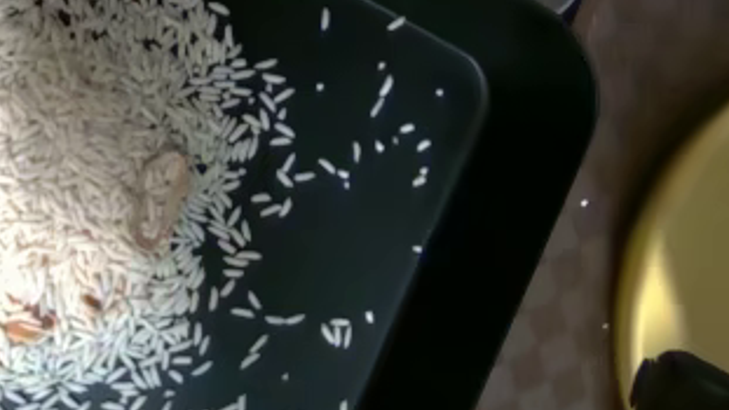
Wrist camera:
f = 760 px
Operator: Say the depth of the spot at pixel (116,160). Use mm. Just the number.
Robot: 202
Operator: Which of the spot at pixel (22,31) and the spot at pixel (584,92) is at the front, depth-wise?
Robot: spot at pixel (22,31)
Operator: What is the distance between the camera and the spot at pixel (376,216) (mm)? Just the number.
Robot: 234
Operator: What's the camera depth reading for the spot at pixel (155,303) (mm)? Just the number.
Robot: 213
Operator: Please report the distance between the lens and the spot at pixel (111,186). Use mm. Just the number.
Robot: 202
Operator: Please report the distance between the lens and the spot at pixel (439,31). Use mm. Just the number.
Robot: 230
Operator: Work out how far the spot at pixel (111,186) is from the spot at pixel (439,31). Use mm. Just the number.
Robot: 106
Operator: Determine the distance from the spot at pixel (155,303) to the spot at pixel (22,31). Use mm. Just the number.
Robot: 83
